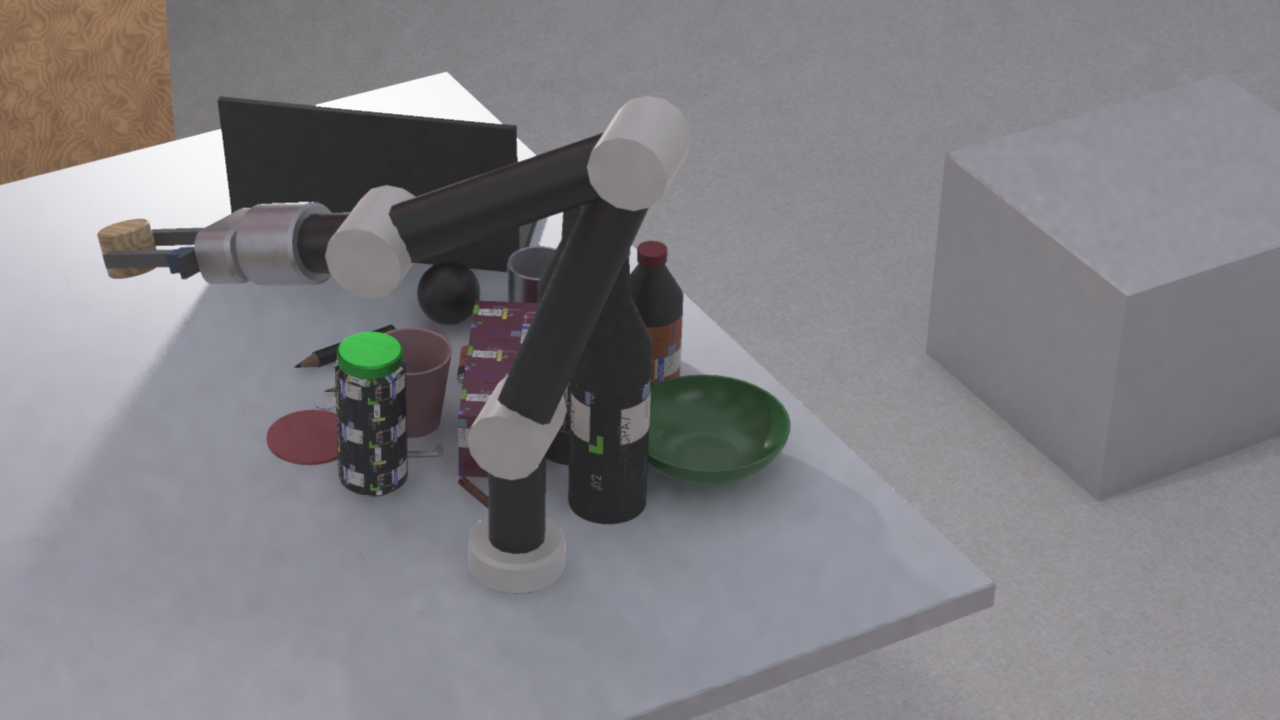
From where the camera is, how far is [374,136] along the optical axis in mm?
3129

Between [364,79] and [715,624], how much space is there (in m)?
2.808

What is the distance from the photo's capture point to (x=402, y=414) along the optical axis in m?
2.863

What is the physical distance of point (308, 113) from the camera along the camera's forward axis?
3.120 meters

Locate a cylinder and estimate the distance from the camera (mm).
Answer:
[126, 241], 2727 mm

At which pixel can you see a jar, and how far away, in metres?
[371,414], 2.839 metres

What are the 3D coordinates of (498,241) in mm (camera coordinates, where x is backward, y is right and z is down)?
(-3206, -151, -127)

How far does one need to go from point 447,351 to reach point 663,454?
23.7 centimetres

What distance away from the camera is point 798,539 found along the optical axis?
2.865 metres

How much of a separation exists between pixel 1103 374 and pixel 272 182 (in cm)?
155.3

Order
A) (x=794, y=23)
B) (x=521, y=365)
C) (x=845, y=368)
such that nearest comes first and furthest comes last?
(x=521, y=365) → (x=845, y=368) → (x=794, y=23)

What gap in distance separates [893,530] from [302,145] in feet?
2.505

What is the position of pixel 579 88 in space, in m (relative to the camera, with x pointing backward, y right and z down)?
(-5.398, -0.109, -0.488)

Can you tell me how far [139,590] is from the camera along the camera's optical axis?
2773 mm

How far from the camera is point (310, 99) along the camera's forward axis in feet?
17.512

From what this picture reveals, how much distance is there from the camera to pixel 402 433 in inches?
113.19

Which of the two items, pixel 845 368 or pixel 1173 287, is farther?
pixel 845 368

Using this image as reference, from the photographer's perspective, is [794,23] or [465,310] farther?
[794,23]

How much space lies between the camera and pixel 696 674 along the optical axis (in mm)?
2697
